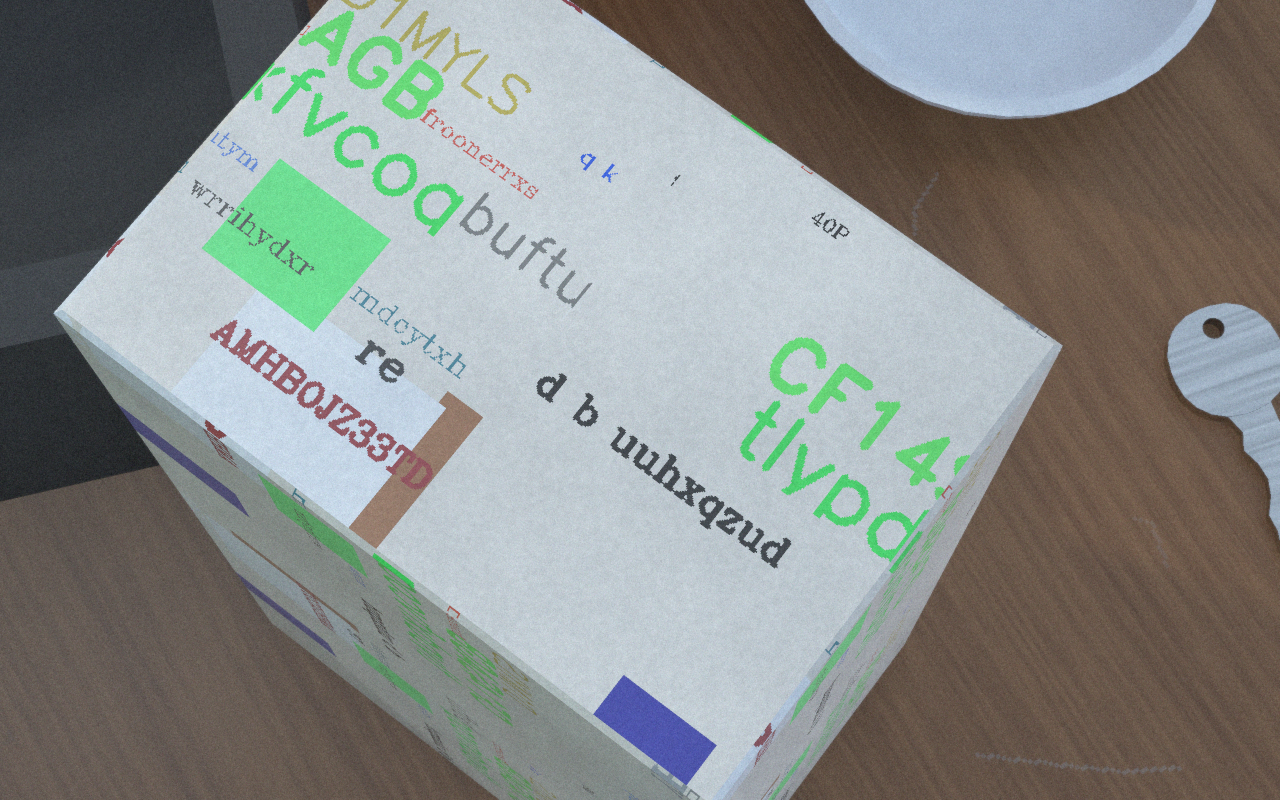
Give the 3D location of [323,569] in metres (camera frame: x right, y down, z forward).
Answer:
(-0.039, 0.021, 0.305)

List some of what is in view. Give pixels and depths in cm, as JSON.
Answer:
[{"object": "key", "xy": [1233, 384], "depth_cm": 44.2}]

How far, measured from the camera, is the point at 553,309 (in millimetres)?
270

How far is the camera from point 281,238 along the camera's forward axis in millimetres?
273

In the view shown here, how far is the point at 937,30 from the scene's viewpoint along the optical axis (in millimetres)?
461

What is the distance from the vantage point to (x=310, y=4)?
0.467 meters

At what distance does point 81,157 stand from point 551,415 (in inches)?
8.47

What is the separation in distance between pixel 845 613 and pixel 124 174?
23.5 cm

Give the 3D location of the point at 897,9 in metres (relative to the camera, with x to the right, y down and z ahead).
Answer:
(0.048, -0.073, 0.462)

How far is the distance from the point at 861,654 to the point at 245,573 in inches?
4.39

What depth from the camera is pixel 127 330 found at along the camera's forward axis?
269 mm

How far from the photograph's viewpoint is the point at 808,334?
269 mm

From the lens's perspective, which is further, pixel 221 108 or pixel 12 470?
pixel 221 108

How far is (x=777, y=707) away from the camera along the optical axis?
25.8 centimetres

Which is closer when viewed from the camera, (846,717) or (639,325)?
(639,325)

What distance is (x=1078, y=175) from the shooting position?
18.00 inches

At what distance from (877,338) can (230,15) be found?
0.509ft

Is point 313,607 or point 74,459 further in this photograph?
point 74,459
